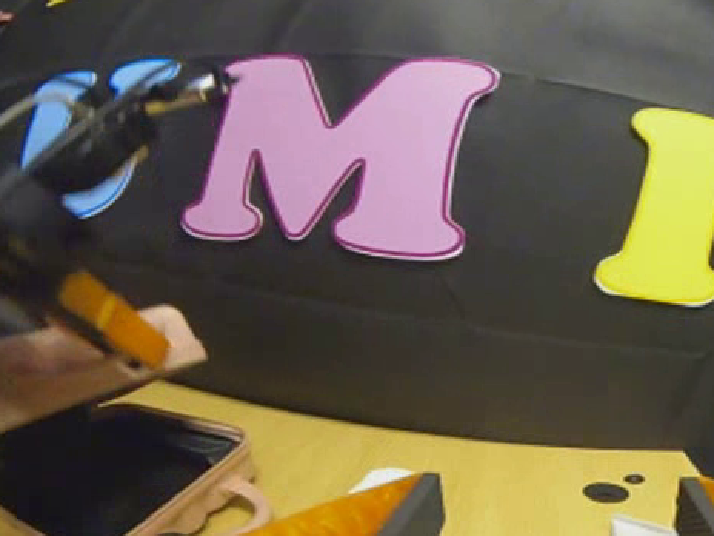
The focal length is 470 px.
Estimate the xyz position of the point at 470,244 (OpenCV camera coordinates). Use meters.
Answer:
(0.126, -0.030, 0.511)

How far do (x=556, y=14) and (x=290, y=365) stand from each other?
61.2 cm

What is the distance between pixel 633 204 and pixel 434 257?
23.6 centimetres

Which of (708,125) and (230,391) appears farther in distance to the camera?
(230,391)

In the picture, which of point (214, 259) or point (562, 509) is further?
point (214, 259)

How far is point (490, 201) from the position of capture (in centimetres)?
49.6

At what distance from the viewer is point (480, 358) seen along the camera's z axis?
1.754 feet

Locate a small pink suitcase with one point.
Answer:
(97, 510)

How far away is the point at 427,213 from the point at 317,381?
29.0cm

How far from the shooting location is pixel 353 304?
0.570 m

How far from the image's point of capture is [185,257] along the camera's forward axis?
0.643m

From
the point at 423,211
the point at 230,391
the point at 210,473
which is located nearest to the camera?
the point at 210,473

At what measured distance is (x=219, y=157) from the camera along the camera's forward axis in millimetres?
592

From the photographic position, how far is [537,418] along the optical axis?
53.0 centimetres

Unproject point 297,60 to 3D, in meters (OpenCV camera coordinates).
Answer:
(-0.114, -0.303, 0.548)

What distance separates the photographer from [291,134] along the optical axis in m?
0.553

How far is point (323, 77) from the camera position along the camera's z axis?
1.764 feet

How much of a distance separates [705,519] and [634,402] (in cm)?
49.8
